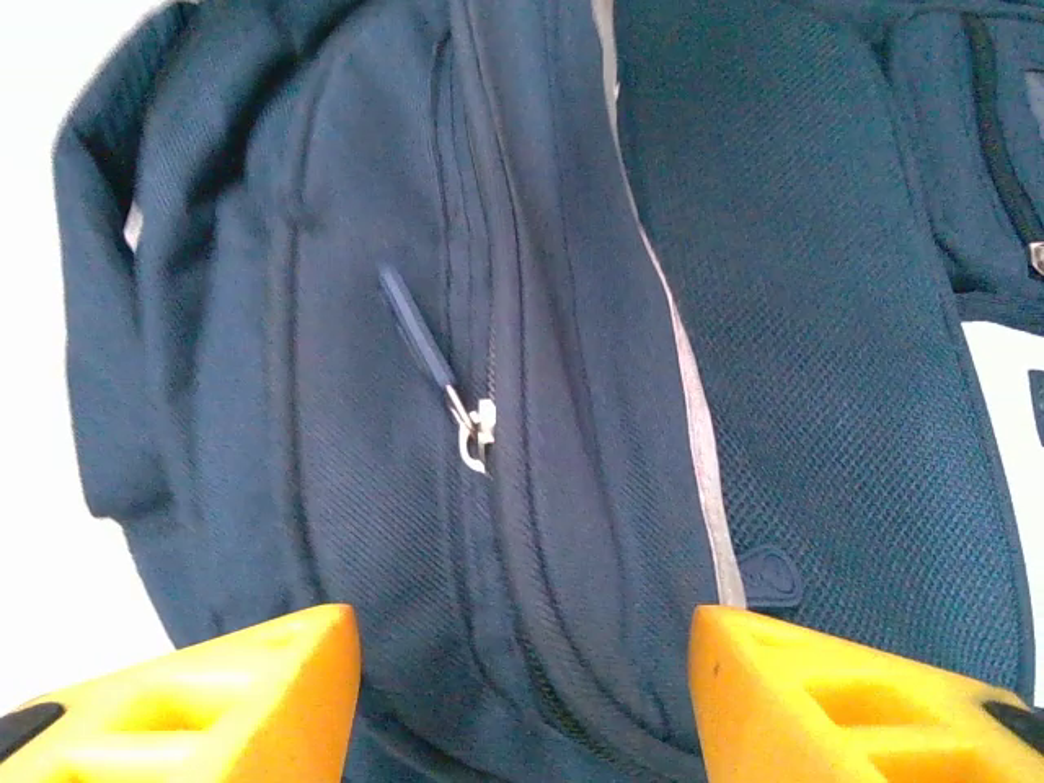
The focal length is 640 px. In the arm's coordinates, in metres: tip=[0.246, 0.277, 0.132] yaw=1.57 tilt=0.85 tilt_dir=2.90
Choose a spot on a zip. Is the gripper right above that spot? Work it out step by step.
Zip: at (415, 335)
Spot straight below the gripper: (475, 642)
Offset right in the picture ≈ -0.016 m
Offset up in the picture ≈ 0.061 m
Picture right, in the arm's axes = (cos(yaw), sin(yaw)) = (cos(1.57), sin(1.57)) = (0.001, 1.000)
Picture up, in the arm's axes = (-sin(yaw), cos(yaw)) = (-1.000, 0.001)
Move = offset right * picture right + offset up * picture up = -0.016 * (0.001, 1.000) + 0.061 * (-1.000, 0.001) = (-0.061, -0.016) m
Goal = tip + move = (0.246, 0.277) + (-0.061, -0.016) = (0.185, 0.261) m
Distance to move = sqrt((-0.061)^2 + (-0.016)^2) = 0.063 m
Lined up (within 0.02 m)? 0.063 >= 0.02, so no
